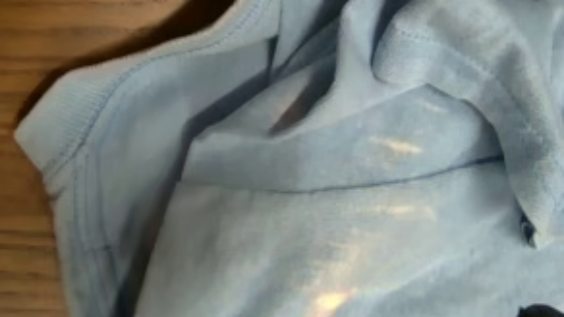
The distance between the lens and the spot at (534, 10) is 0.19 metres.
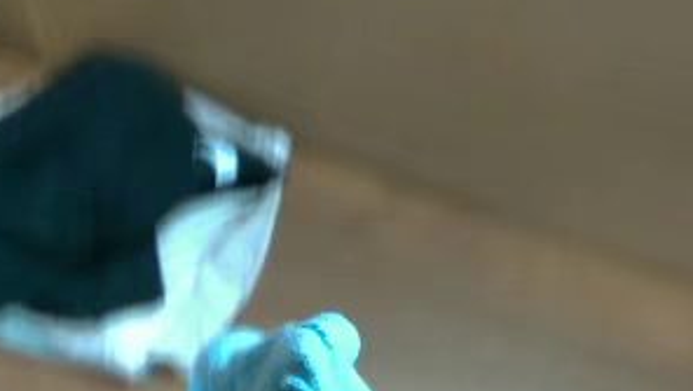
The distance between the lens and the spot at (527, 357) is 0.72 metres.
